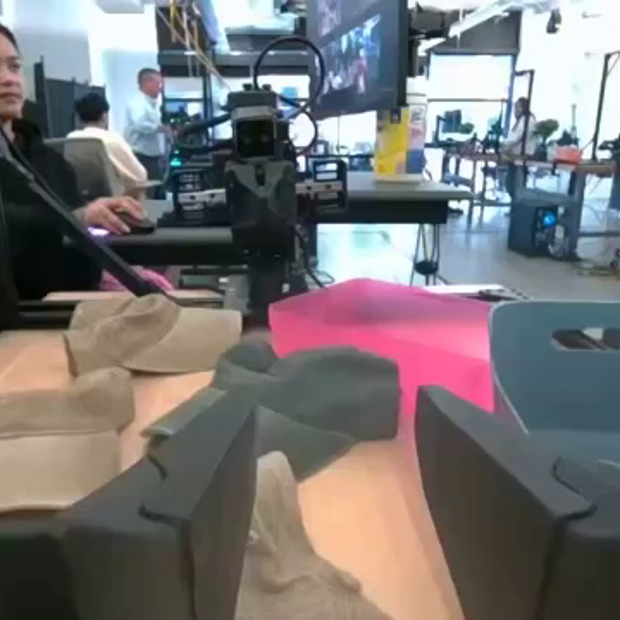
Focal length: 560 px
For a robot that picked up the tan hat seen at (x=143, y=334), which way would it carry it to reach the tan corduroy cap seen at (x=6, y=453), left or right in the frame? left
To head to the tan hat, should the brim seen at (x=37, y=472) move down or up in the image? up
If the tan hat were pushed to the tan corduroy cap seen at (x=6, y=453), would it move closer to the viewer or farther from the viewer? closer
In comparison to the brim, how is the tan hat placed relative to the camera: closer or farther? farther
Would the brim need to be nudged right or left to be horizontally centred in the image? right
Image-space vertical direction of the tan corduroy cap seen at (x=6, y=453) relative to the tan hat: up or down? down
